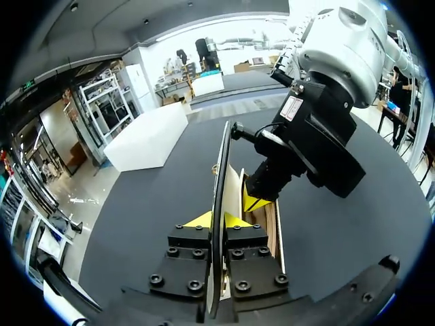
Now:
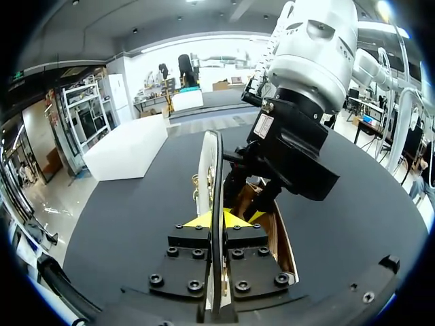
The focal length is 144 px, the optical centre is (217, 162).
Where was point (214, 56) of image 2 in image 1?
[230, 39]
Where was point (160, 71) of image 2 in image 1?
[179, 57]
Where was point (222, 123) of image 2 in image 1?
[242, 108]
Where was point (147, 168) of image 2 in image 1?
[166, 157]
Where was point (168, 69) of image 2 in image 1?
[187, 54]
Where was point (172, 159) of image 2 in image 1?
[192, 146]
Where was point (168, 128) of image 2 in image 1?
[189, 115]
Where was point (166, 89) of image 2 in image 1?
[187, 74]
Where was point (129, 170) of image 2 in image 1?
[149, 160]
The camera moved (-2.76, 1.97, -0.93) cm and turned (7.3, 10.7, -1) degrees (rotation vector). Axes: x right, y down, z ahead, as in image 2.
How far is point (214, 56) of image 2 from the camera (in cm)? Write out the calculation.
Match in image 1: (230, 39)
Lens distortion: too large to triangulate
Depth ≈ 126.4 cm
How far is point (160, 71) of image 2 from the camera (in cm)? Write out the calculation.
Match in image 1: (179, 57)
Lens distortion: too large to triangulate
Depth ≈ 420.3 cm
